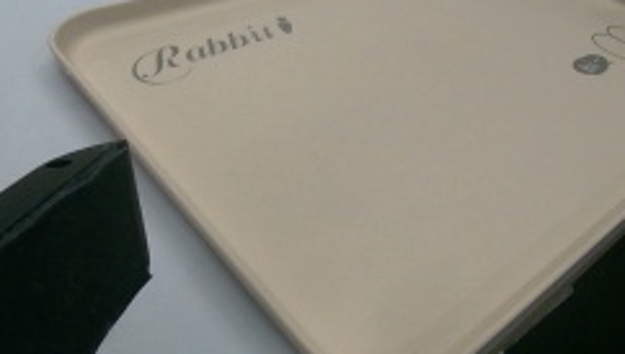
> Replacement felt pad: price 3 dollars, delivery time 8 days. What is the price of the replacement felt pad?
3 dollars
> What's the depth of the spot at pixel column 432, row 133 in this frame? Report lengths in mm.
about 268 mm
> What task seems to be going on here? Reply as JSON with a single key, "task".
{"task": "possibly picking up or placing a flat beige item"}
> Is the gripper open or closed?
Open
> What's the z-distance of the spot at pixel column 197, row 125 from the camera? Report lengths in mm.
about 262 mm
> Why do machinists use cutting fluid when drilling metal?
It cools and lubricates the drill bit, which reduces wear and gives a cleaner cut.
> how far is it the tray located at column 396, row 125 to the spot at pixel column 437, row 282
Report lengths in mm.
about 94 mm
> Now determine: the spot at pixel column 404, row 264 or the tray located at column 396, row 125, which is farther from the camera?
the tray located at column 396, row 125
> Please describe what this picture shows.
A flat beige tray-like object with rounded corners, a raised rim and the word "Rabbit" printed on it lies on a pale surface, with dark gripper fingers at the lower left and lower right.
